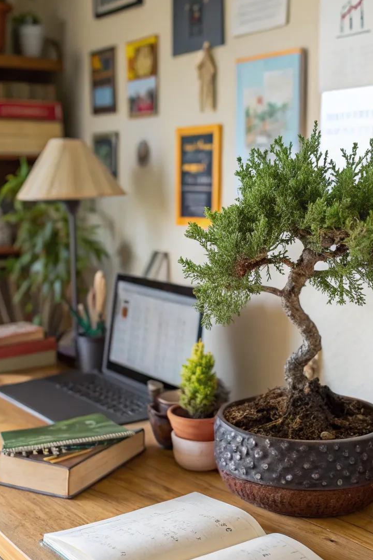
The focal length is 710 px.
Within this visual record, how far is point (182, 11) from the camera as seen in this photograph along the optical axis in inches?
69.3

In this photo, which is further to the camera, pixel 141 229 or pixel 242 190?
pixel 141 229

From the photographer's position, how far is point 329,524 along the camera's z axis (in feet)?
3.28

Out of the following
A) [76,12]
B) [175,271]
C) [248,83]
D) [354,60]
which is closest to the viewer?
[354,60]

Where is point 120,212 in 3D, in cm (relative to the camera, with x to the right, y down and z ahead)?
(-19, -20, 210)

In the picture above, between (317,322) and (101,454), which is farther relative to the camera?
(317,322)

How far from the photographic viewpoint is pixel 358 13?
129cm

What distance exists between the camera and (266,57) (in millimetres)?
1508

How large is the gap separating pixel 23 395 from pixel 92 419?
1.17 feet

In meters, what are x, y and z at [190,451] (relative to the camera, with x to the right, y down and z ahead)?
(0.01, 0.29, 1.21)

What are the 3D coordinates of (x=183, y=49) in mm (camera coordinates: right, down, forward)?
(-7, -568, 1769)

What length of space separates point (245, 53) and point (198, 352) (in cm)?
70

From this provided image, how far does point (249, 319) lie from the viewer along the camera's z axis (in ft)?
5.27

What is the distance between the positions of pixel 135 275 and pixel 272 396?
791mm

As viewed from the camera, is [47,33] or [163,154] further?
[47,33]

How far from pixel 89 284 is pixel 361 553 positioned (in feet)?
4.99

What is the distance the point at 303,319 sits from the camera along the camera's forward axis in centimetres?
106

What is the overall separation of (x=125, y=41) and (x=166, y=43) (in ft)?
0.68

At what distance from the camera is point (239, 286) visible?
100 centimetres

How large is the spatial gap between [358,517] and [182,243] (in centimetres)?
96

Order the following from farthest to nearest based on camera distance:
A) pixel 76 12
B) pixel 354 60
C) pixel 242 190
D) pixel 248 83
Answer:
pixel 76 12 → pixel 248 83 → pixel 354 60 → pixel 242 190

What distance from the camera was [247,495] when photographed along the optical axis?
1.05 m

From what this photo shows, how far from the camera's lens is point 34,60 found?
2.25m
